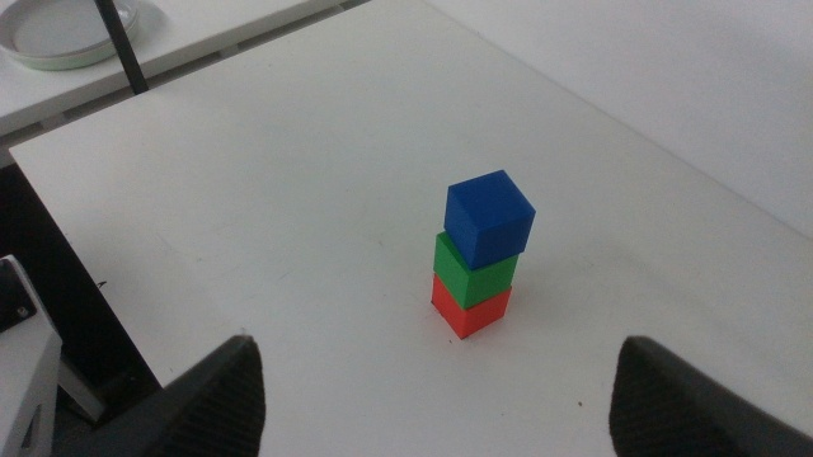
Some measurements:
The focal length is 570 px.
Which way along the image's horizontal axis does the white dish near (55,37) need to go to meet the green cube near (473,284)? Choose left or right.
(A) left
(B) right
B
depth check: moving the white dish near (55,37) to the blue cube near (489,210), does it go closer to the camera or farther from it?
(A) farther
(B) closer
B
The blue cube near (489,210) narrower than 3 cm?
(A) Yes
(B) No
B
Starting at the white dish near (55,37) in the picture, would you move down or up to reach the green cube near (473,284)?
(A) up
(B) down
B
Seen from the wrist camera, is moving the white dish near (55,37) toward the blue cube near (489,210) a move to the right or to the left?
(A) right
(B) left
A
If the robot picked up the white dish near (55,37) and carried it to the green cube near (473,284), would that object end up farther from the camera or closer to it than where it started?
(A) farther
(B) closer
B
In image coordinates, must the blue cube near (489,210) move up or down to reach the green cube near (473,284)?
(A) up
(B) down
B
